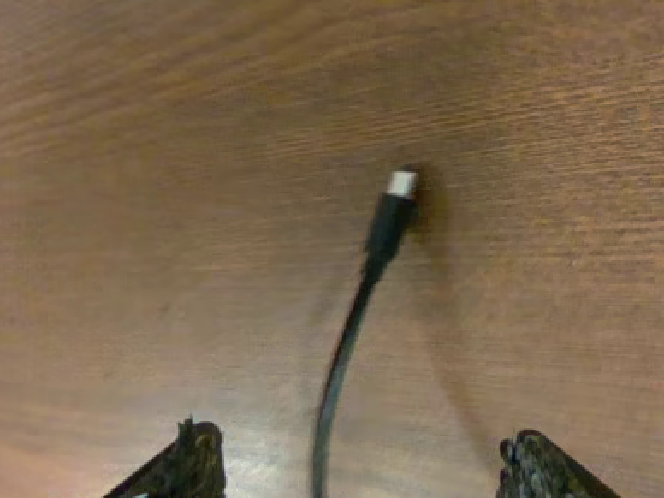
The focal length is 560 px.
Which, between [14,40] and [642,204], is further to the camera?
[14,40]

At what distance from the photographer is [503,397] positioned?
157 mm

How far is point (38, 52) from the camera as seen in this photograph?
26.3cm

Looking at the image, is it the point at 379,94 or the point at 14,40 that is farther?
the point at 14,40

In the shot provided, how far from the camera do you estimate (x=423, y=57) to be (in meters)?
0.152

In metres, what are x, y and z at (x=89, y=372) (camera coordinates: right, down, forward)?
(-0.124, 0.063, 0.293)

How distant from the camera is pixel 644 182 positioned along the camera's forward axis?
0.125 m

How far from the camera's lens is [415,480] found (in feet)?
0.599

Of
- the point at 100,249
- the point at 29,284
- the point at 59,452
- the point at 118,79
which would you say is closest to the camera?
the point at 118,79

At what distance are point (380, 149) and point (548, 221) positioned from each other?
0.176 feet

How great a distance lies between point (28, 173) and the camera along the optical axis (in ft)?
0.947

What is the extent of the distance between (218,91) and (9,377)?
0.839 ft

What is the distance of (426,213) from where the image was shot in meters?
0.161

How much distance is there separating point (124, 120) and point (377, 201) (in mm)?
125

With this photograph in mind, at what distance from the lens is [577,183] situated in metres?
0.134

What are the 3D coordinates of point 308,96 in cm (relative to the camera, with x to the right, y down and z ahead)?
(-0.7, -4.8, 17.7)

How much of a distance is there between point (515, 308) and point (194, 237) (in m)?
0.130

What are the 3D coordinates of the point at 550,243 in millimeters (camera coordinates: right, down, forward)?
(57, -1, 141)

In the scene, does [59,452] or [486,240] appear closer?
[486,240]

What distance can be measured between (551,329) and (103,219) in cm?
20.1

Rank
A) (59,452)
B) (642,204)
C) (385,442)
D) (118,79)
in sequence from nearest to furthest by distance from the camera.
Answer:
1. (642,204)
2. (385,442)
3. (118,79)
4. (59,452)

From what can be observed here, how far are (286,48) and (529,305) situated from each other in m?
0.109

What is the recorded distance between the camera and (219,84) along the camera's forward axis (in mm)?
199
